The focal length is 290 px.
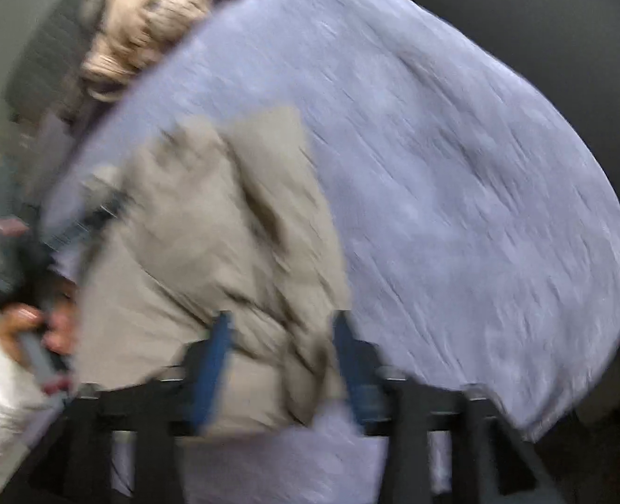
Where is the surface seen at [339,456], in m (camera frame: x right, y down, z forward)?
(0.029, 0.174, 0.201)

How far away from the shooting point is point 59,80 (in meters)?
0.95

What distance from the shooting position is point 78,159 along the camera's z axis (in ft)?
1.97

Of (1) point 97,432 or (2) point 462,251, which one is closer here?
(1) point 97,432

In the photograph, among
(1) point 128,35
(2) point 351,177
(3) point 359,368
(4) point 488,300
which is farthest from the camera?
(1) point 128,35

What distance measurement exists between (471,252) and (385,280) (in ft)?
0.23

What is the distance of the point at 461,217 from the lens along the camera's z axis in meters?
0.20

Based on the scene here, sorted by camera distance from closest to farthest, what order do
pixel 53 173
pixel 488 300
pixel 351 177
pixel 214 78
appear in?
pixel 488 300 → pixel 351 177 → pixel 214 78 → pixel 53 173

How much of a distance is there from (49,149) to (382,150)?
4.620 ft

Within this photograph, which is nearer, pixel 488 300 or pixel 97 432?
pixel 97 432

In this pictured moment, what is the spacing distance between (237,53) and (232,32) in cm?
7.7

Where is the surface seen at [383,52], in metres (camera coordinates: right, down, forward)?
(0.084, -0.209, 0.246)

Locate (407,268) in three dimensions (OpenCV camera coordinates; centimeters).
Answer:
(7.4, 1.3, 21.0)

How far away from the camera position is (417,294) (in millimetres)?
204

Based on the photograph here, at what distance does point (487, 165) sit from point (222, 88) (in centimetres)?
32.2

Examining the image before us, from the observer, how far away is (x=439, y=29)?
0.23 meters

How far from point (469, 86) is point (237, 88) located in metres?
0.27

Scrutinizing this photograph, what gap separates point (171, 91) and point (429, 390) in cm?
52.1

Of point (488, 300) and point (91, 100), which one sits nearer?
point (488, 300)

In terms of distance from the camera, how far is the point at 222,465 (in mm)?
237

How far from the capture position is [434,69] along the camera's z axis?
0.743 ft

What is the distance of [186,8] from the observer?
0.42 m

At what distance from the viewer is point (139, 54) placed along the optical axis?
20.07 inches
